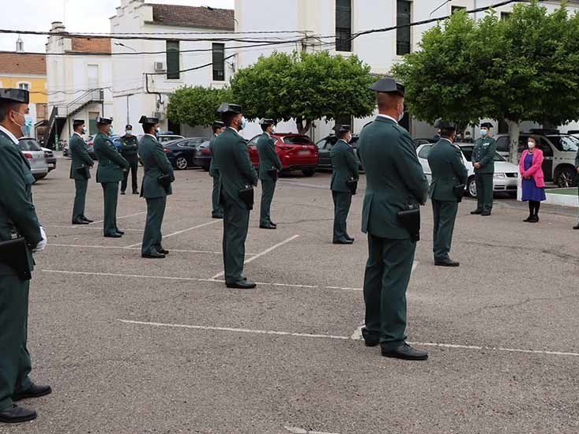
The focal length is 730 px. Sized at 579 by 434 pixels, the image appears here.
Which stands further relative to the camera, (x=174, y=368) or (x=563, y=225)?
(x=563, y=225)

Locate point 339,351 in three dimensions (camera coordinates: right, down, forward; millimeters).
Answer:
(409, 1106, 6007)

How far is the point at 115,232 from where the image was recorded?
13.0 metres

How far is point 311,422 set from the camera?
453 centimetres

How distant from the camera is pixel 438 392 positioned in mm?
5005

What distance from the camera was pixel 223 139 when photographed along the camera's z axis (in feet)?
28.8

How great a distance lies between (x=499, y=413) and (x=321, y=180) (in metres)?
22.6

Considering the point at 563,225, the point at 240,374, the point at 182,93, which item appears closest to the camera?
the point at 240,374

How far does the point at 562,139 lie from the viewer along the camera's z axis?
2168 centimetres

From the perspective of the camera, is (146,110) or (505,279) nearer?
(505,279)

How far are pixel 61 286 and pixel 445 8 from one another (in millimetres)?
33920

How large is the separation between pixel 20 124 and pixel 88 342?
7.41 ft

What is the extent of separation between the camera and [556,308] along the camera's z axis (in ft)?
24.4

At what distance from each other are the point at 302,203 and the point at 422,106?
7.06m

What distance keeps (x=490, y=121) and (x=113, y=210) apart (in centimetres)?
2944

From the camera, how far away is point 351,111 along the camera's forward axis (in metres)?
31.1

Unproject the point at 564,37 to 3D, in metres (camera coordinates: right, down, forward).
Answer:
(8.00, -5.23, 21.01)

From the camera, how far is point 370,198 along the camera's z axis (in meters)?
5.90

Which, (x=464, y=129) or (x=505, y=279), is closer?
(x=505, y=279)

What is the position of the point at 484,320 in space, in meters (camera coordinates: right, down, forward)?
(1.86, 0.99, 6.93)

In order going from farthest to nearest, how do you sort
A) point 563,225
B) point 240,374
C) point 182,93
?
point 182,93
point 563,225
point 240,374

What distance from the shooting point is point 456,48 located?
73.0ft

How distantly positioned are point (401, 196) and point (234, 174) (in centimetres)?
325
